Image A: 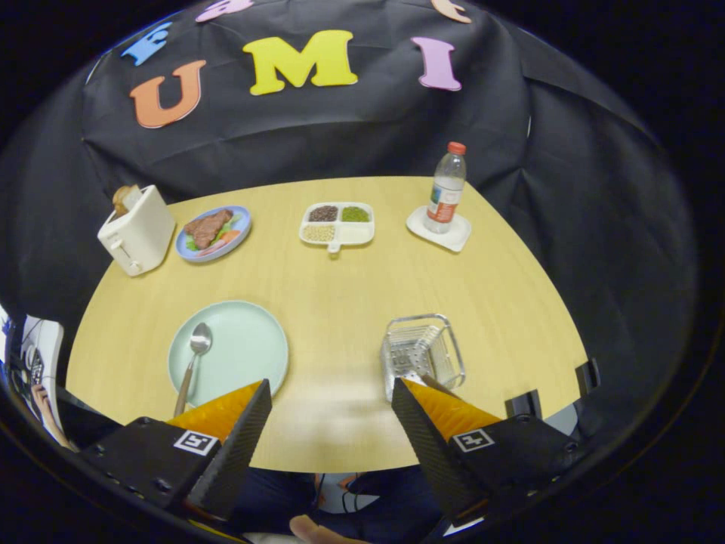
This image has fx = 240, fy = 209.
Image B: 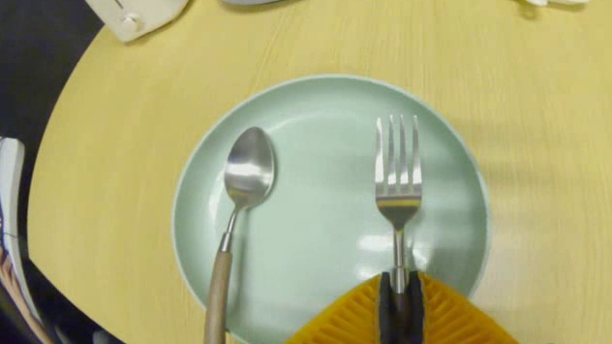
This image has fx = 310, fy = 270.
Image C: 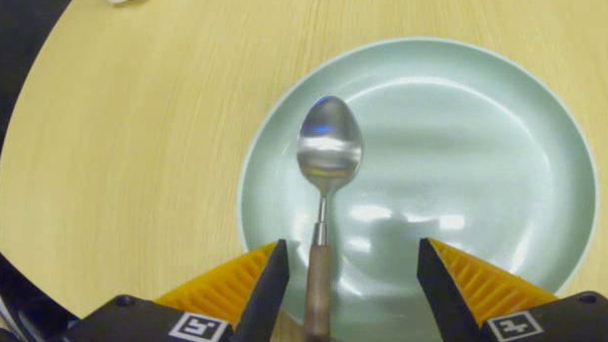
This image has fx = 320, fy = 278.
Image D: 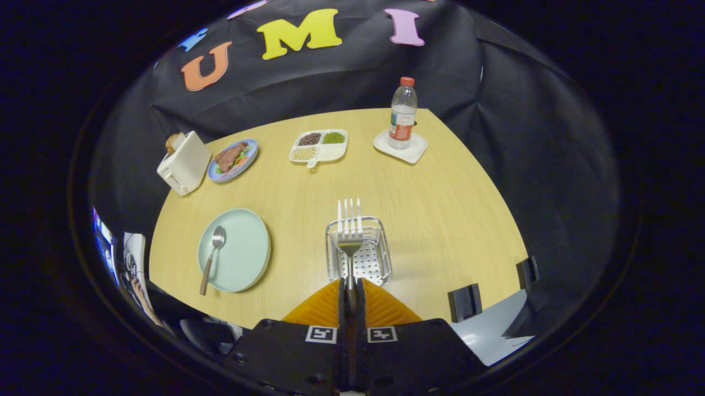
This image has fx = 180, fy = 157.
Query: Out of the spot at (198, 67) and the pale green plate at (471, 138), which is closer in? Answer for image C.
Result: the pale green plate at (471, 138)
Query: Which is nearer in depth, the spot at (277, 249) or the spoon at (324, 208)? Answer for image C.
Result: the spot at (277, 249)
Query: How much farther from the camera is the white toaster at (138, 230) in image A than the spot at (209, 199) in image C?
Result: 13.1 cm
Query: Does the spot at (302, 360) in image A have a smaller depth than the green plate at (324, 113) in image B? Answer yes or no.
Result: no
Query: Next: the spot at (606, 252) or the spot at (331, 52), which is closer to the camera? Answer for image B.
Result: the spot at (606, 252)
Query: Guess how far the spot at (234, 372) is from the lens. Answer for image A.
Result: approx. 28.8 cm
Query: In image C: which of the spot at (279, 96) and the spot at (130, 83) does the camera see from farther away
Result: the spot at (130, 83)
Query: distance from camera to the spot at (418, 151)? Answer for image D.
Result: approx. 44.9 cm
